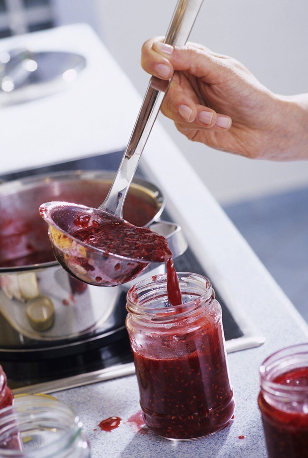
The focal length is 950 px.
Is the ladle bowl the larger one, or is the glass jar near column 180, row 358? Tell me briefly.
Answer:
Looks like the glass jar.
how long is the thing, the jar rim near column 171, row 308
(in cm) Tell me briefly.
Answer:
Approximately 6.6 centimeters.
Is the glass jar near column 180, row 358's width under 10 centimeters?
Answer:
Yes.
